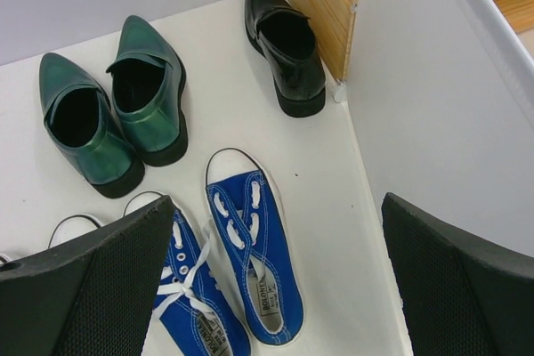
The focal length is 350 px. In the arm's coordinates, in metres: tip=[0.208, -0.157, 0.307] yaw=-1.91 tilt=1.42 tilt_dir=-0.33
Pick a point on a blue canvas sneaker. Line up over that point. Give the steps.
Blue canvas sneaker: at (191, 308)
Spot straight below the gripper: (293, 301)
Error right in the picture ≈ -0.107 m
Error up in the picture ≈ -0.006 m
Picture right, in the arm's axes = (cos(yaw), sin(yaw)) = (cos(-1.91), sin(-1.91)) = (-0.333, -0.943)
Picture up, in the arm's axes = (-sin(yaw), cos(yaw)) = (0.943, -0.333)
Move = error right · picture right + error up · picture up = -0.107 · (-0.333, -0.943) + (-0.006) · (0.943, -0.333) = (0.030, 0.103) m
New position = tip + move = (0.208, -0.157) + (0.030, 0.103) = (0.238, -0.054) m
Length of the move = √(0.030² + 0.103²) = 0.107 m
Lined up before the move (within 0.02 m)? 0.107 ≥ 0.02, so no
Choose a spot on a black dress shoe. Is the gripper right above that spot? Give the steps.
Black dress shoe: at (279, 31)
Spot straight below the gripper: (293, 301)
Error right in the picture ≈ -0.010 m
Error up in the picture ≈ 0.377 m
Picture right, in the arm's axes = (cos(yaw), sin(yaw)) = (cos(-1.91), sin(-1.91)) = (-0.333, -0.943)
Picture up, in the arm's axes = (-sin(yaw), cos(yaw)) = (0.943, -0.333)
Move = error right · picture right + error up · picture up = -0.010 · (-0.333, -0.943) + 0.377 · (0.943, -0.333) = (0.359, -0.116) m
New position = tip + move = (0.208, -0.157) + (0.359, -0.116) = (0.567, -0.273) m
Length of the move = √(0.359² + (-0.116)²) = 0.377 m
Lined up (within 0.02 m)? 0.377 ≥ 0.02, so no
